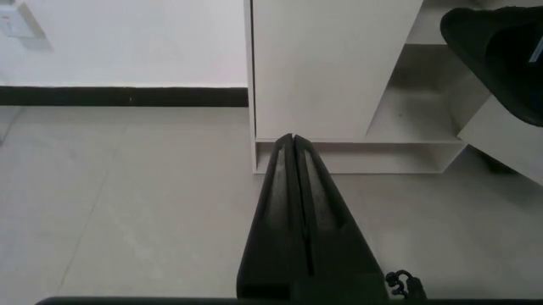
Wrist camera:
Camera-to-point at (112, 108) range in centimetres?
roughly 75.4 cm

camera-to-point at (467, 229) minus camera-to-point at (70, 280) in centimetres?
roughly 8.6 cm

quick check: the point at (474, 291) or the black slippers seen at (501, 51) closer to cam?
the black slippers seen at (501, 51)

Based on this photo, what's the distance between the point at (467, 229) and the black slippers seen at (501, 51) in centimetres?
roughly 45.2 cm

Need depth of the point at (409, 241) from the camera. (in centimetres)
roughly 57.5 cm

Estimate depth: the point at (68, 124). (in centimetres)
roughly 72.1 cm

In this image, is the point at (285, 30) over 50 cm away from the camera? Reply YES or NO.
NO

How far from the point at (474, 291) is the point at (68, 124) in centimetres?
roughly 100.2 cm

